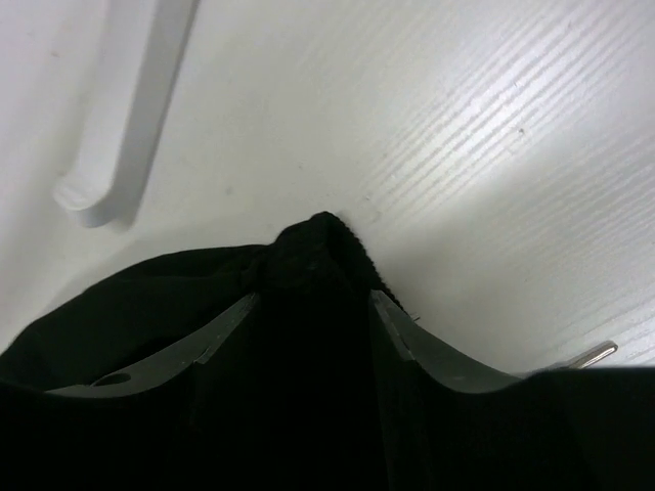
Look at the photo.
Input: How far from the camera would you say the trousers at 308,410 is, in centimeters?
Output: Approx. 16.9cm.
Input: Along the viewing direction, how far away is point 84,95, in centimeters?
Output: Approx. 22.1cm.
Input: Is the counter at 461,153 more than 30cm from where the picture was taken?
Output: Nope.
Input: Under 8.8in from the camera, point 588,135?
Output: Yep.
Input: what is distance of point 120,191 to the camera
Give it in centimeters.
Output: Approx. 20.3cm.
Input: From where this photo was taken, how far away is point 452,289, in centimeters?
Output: Approx. 16.2cm.
